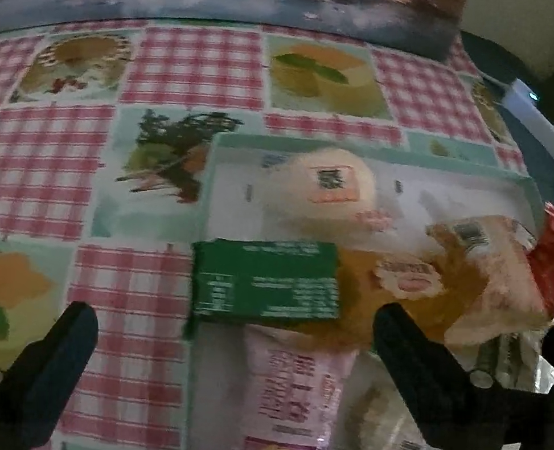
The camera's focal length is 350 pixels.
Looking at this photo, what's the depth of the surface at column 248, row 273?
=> 16.8cm
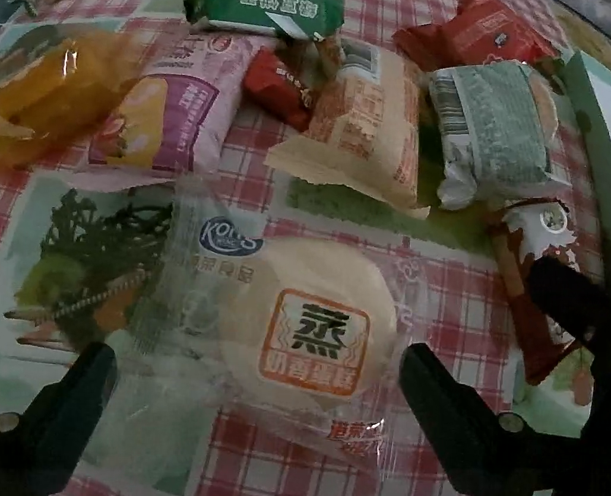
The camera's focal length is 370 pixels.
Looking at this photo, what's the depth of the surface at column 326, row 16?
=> 15.5cm
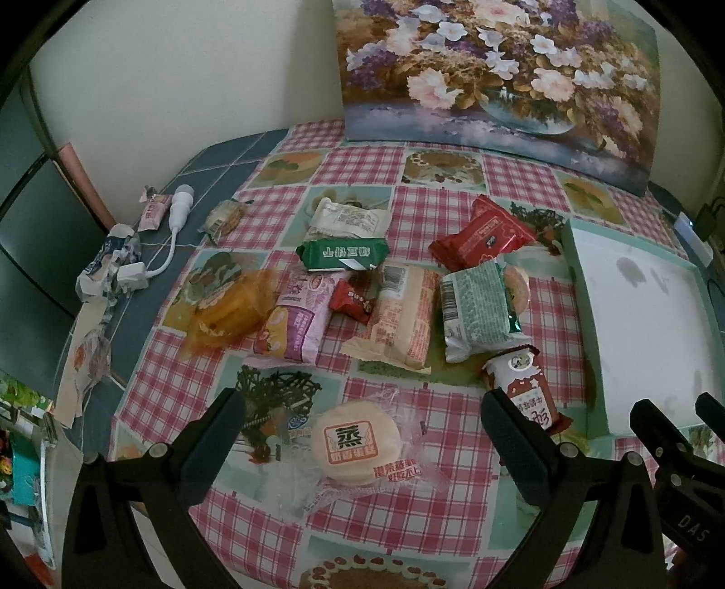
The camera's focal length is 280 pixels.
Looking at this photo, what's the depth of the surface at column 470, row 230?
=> 22.4cm
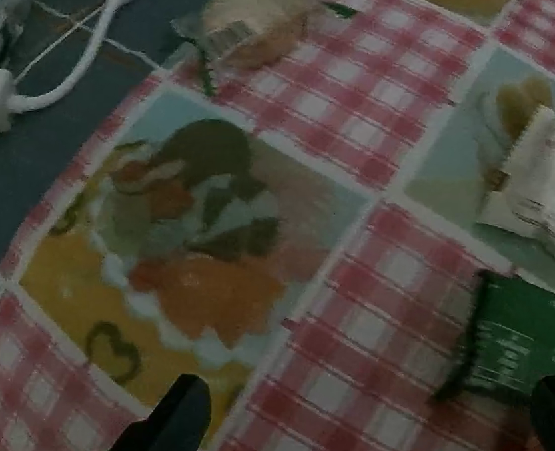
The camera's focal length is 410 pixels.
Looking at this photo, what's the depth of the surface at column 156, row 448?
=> 7.7cm
